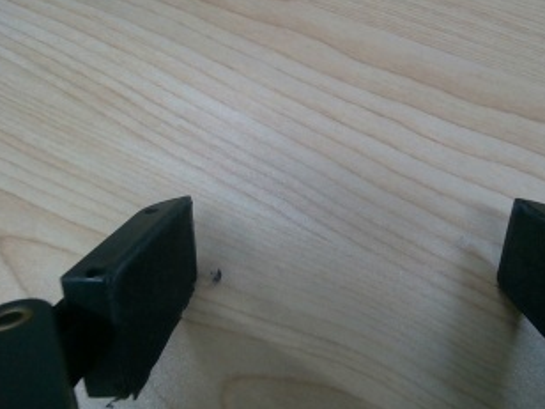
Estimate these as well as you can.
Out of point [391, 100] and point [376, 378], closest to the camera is point [376, 378].
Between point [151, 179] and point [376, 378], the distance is 8.4 cm.
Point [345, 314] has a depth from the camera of 9.6 cm.
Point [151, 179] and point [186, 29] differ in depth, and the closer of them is point [151, 179].
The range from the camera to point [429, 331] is 9.2 cm.
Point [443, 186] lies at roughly 11.0 cm from the camera.
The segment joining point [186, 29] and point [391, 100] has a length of 8.4 cm.
